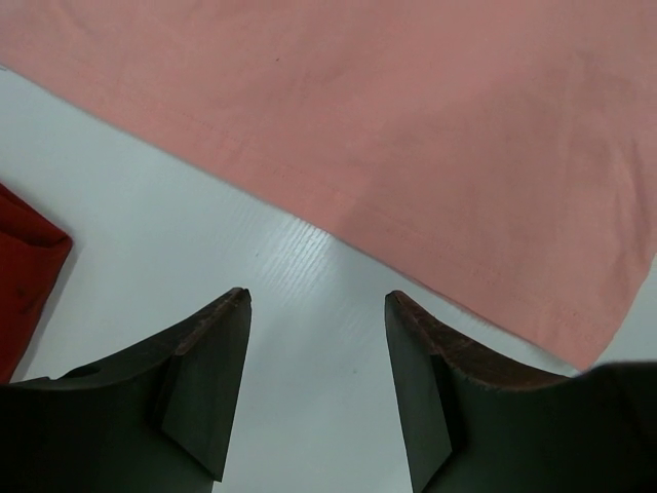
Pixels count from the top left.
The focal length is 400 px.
Operator: Would a 10 centimeters advance of the TCP along its approach vector fall short of the pink hem near (385, 253)?
A) Yes B) No
Robot: B)
Operator: teleop check: sideways distance from claw to the pink hem near (385, 253)?
A) right 3.6 centimeters B) left 3.6 centimeters
Robot: A)
Operator: If the gripper moves 3 centimeters in the direction it points, is it still short of the red shirt near (21, 278), or not?
A) No B) Yes
Robot: B)
Operator: Is the red shirt near (21, 278) sitting left or right of the fingertips?
A) left B) right
Robot: A)
